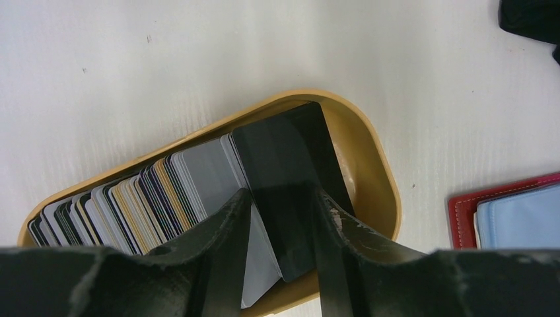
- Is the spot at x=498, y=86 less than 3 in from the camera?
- no
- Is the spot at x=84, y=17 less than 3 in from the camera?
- no
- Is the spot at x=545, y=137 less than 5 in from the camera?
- no
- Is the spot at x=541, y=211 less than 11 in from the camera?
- yes
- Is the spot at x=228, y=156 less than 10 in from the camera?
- yes
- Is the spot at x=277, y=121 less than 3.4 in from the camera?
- no
